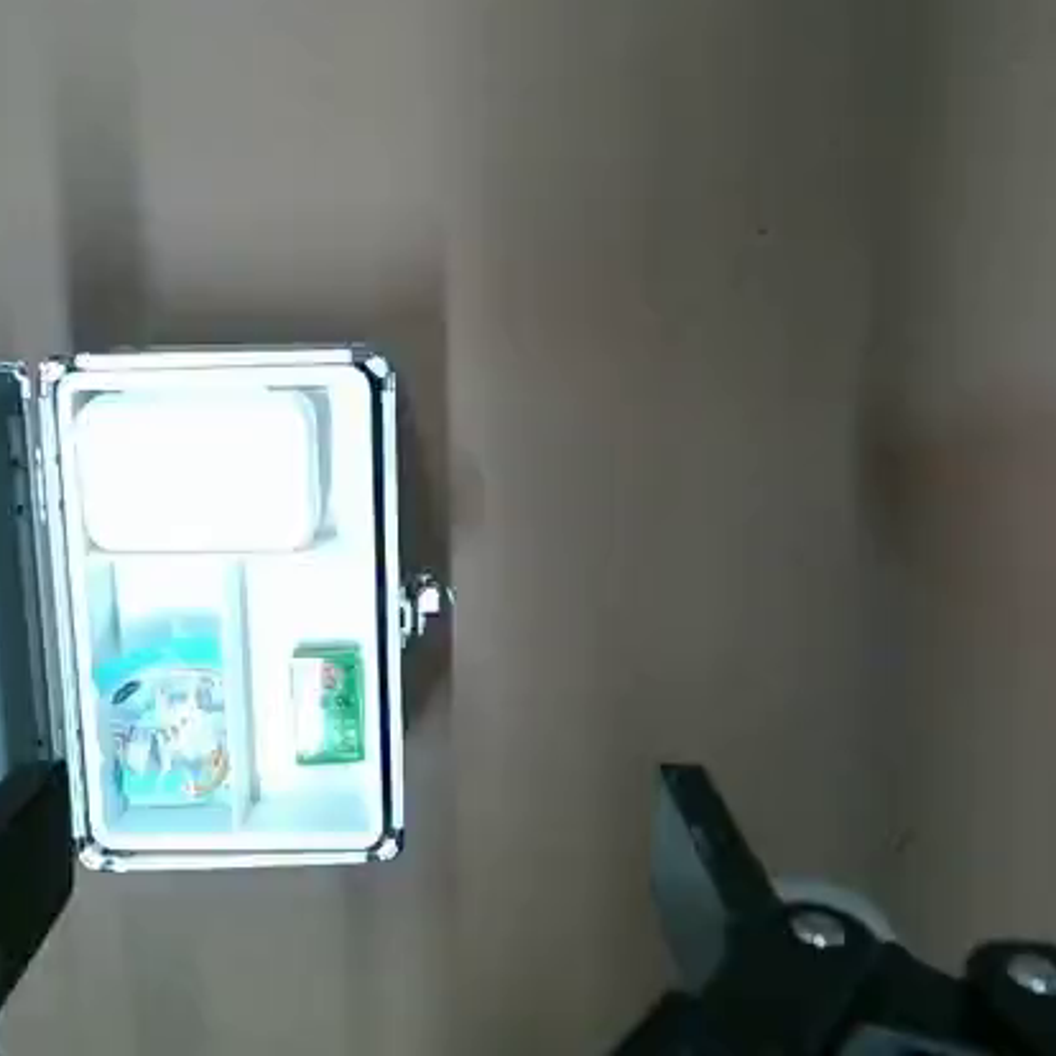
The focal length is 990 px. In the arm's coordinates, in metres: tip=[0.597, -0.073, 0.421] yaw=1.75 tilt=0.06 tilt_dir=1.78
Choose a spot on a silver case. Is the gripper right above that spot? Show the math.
Silver case: pixel (225, 613)
Where the gripper would land: (374, 485)
Error right in the picture ≈ -0.074 m
Error up in the picture ≈ -0.069 m
Picture right, in the arm's axes = (cos(yaw), sin(yaw)) = (cos(1.75), sin(1.75)) = (-0.178, 0.984)
Picture up, in the arm's axes = (-sin(yaw), cos(yaw)) = (-0.984, -0.178)
Move = error right × picture right + error up × picture up = -0.074 × (-0.178, 0.984) + (-0.069) × (-0.984, -0.178) = (0.081, -0.061) m
Goal = tip + move = (0.597, -0.073) + (0.081, -0.061) = (0.678, -0.134) m
Length of the move = √(0.081² + (-0.061)²) = 0.101 m
Lined up (within 0.02 m)? 0.101 ≥ 0.02, so no
